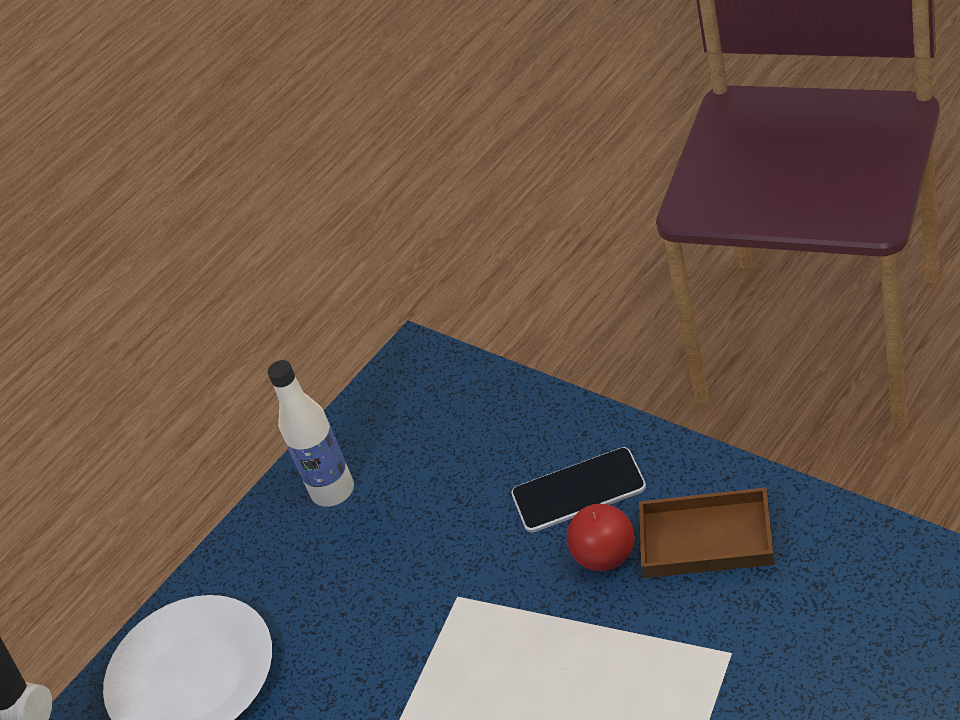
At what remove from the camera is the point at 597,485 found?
2.10 meters

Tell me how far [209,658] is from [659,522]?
0.57 m

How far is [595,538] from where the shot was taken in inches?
77.36

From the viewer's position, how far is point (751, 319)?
133.82 inches

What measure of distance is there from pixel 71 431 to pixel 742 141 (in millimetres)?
1567

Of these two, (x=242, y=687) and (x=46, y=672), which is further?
(x=46, y=672)

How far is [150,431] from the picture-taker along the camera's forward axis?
3.56 meters

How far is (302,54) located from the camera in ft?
14.54

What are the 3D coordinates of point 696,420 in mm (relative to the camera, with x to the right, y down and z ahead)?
(419, 117, 3244)

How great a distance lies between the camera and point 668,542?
201.9 cm

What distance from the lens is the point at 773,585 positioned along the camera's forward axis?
194.6 cm

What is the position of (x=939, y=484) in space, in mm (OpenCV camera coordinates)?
(826, 224, 3012)

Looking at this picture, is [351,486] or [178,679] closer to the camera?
[178,679]

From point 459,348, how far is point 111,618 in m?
1.23

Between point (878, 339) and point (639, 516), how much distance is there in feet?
4.61

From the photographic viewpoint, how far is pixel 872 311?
131.53 inches

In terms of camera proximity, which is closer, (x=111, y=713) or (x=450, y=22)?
(x=111, y=713)
